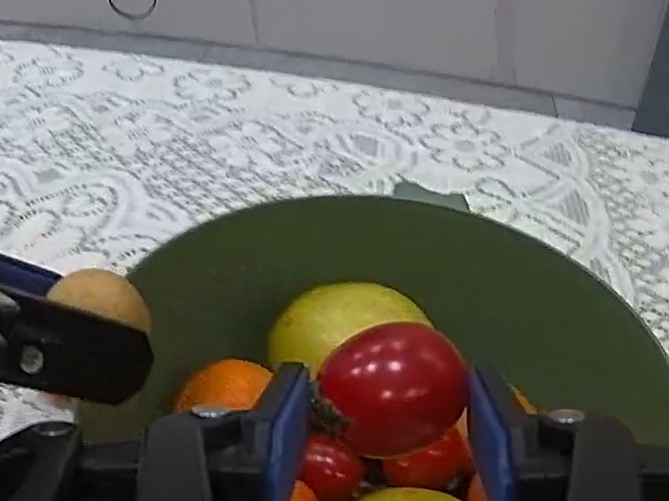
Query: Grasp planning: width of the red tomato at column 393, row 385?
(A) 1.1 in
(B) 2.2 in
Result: A
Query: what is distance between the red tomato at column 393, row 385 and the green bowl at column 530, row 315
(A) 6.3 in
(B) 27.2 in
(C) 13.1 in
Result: A
